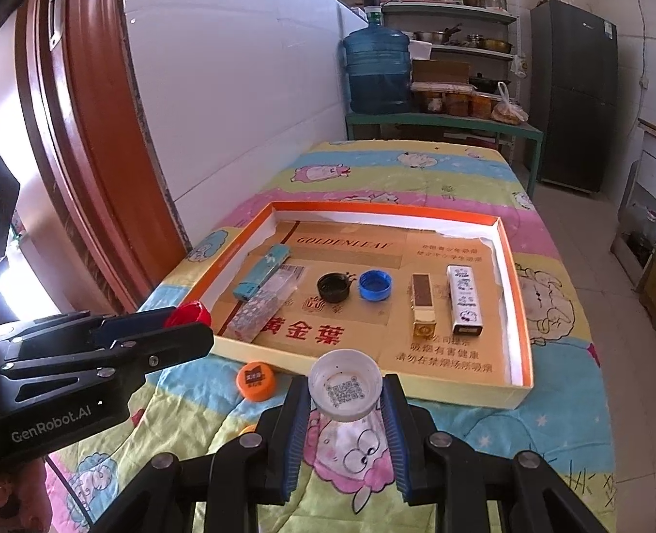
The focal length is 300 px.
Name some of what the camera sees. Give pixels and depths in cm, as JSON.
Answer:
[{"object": "white cap", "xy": [345, 389], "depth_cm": 11.1}]

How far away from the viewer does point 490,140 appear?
1628 mm

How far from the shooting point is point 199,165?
0.41 metres

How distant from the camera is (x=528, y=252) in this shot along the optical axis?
1.003 feet

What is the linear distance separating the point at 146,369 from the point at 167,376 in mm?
159

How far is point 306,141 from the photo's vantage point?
0.78 meters

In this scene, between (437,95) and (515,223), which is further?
(437,95)

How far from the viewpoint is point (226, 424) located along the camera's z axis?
0.629 ft

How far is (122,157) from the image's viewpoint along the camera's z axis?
28.0 centimetres

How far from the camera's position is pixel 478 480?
0.168 feet

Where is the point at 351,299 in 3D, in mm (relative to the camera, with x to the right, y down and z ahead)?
(22, 31, 276)

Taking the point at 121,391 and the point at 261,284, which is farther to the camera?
the point at 261,284

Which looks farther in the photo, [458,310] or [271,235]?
[271,235]

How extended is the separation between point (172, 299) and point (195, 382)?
133 millimetres

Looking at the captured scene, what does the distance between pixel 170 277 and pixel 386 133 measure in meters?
1.85

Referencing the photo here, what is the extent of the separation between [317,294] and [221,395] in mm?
132

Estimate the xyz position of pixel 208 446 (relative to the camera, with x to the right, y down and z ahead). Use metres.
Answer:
(-0.092, 0.130, 0.179)

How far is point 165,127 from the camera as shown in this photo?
1.093ft
